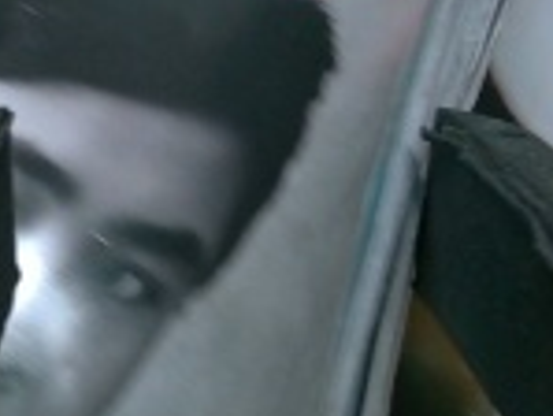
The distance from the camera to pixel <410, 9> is 18 centimeters.
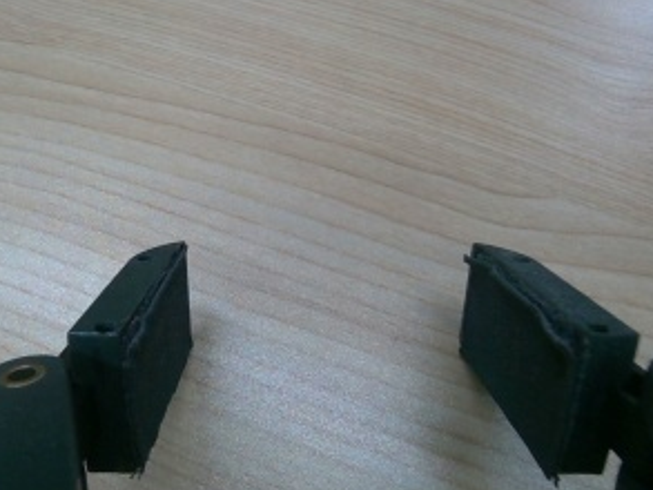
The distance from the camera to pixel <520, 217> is 13 centimeters.
